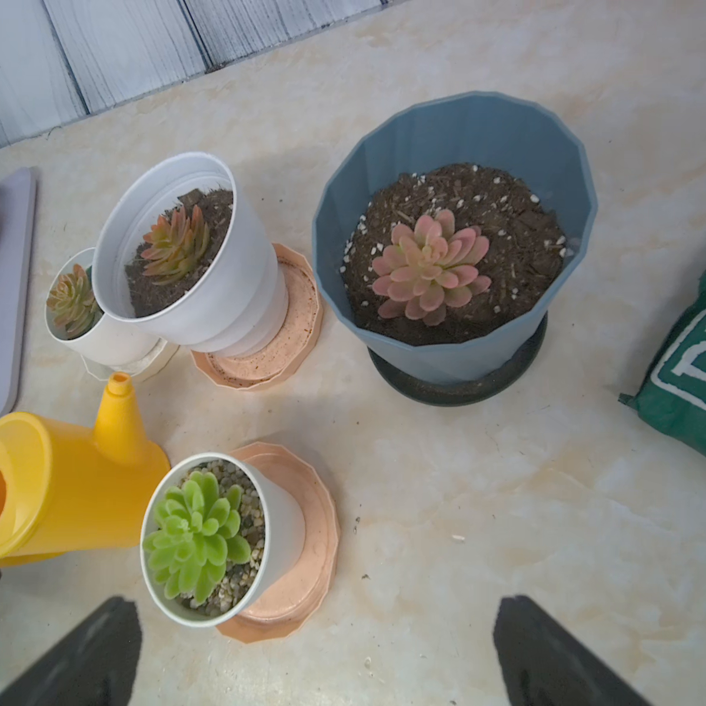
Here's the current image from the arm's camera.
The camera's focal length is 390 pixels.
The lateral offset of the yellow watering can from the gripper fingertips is 170 mm to the left.
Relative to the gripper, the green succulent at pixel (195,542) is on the left.
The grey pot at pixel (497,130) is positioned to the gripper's right.
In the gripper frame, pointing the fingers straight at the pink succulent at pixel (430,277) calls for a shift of 58 mm to the right and 39 mm up.
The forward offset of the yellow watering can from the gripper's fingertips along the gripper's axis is 136 mm.
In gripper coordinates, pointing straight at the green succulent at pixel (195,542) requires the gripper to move down.
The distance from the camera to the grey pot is 211 mm.
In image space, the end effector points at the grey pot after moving up.
